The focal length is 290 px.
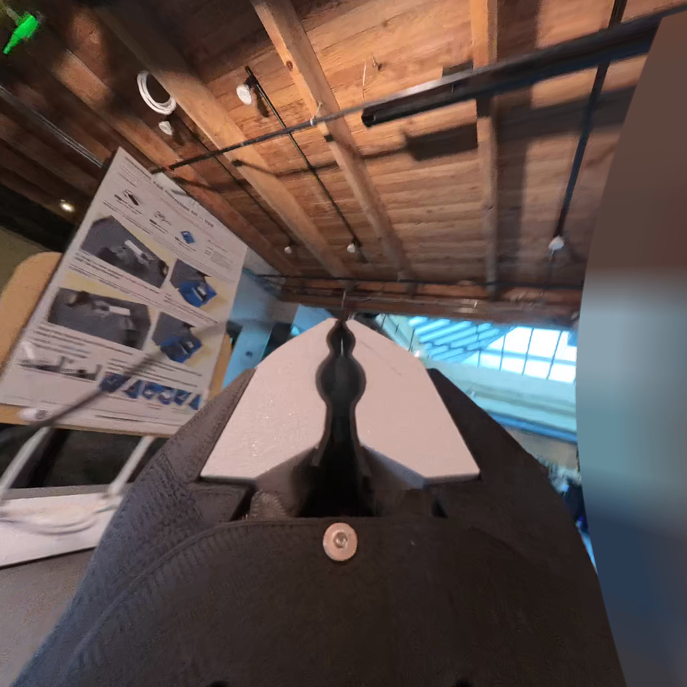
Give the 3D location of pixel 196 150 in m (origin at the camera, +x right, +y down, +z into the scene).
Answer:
(-1.824, -2.403, 3.588)

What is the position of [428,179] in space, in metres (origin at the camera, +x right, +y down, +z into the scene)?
(0.878, -1.684, 2.965)

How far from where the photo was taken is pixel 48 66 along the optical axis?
2.694 meters

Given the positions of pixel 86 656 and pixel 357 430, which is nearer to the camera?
pixel 86 656

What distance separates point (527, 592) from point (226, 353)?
2.148 ft

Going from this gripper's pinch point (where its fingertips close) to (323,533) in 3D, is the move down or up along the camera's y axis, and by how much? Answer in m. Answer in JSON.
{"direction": "down", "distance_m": 0.043}

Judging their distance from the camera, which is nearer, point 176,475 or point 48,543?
point 176,475

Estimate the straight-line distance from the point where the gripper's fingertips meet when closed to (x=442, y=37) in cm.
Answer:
273.5

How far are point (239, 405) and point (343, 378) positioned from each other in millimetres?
43

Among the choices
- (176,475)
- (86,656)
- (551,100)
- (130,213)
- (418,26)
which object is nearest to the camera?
(86,656)

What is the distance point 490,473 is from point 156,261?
61.8 centimetres

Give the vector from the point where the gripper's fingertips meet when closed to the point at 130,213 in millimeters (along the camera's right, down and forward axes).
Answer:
(-365, -214, 350)

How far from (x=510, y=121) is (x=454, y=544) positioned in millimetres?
3117

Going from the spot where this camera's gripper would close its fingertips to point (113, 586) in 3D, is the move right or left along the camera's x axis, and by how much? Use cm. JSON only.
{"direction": "left", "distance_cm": 3.7}

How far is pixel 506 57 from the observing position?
1896 millimetres

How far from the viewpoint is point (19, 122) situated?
407.0 cm

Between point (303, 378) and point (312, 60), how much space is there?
9.891ft

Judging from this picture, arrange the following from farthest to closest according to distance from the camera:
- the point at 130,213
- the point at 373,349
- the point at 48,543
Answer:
the point at 130,213 → the point at 48,543 → the point at 373,349

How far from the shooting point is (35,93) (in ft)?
11.261

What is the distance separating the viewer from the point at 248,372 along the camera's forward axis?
0.308 ft

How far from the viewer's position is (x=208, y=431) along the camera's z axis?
0.243 ft

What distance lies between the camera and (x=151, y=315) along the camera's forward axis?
0.503m

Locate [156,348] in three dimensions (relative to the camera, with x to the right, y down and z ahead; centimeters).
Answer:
(-32.7, 0.9, 50.4)

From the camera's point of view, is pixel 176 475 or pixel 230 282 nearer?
pixel 176 475

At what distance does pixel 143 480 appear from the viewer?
63mm

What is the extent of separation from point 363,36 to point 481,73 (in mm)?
937

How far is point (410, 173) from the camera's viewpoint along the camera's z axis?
2964 millimetres
